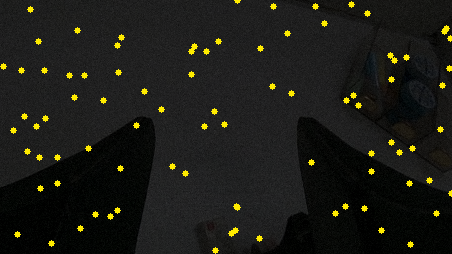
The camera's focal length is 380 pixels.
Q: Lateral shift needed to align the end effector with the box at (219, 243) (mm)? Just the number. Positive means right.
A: -18
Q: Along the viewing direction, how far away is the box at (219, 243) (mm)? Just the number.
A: 437
